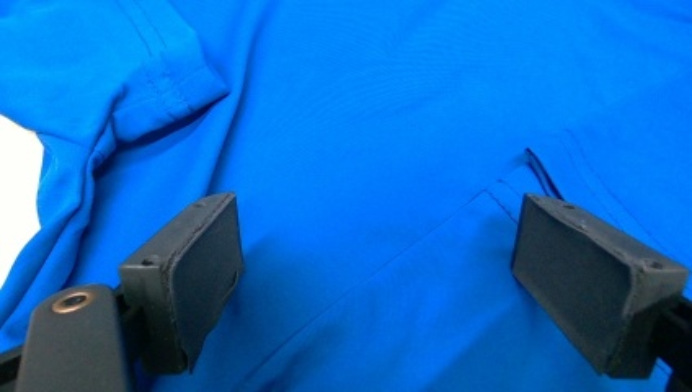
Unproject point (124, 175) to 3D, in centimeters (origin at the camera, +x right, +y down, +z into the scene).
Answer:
(-9.1, -0.8, 14.4)

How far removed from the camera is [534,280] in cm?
9.2

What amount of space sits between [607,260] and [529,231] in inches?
1.03

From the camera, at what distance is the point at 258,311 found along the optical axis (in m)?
0.116

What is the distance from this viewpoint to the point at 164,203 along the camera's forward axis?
137 millimetres

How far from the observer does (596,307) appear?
7.1cm

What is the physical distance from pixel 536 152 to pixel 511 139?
12 mm

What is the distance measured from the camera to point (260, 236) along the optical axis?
134 mm

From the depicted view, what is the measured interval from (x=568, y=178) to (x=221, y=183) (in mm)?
147

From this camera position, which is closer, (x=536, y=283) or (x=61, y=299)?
(x=61, y=299)

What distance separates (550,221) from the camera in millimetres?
85

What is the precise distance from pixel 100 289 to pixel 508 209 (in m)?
0.135

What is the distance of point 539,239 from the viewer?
0.090m

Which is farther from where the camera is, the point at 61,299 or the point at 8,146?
the point at 8,146

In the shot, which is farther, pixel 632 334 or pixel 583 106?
pixel 583 106

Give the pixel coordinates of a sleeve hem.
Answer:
(175, 87)

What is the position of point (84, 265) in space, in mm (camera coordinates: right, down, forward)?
(-90, 24, 120)

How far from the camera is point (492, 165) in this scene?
0.515 ft
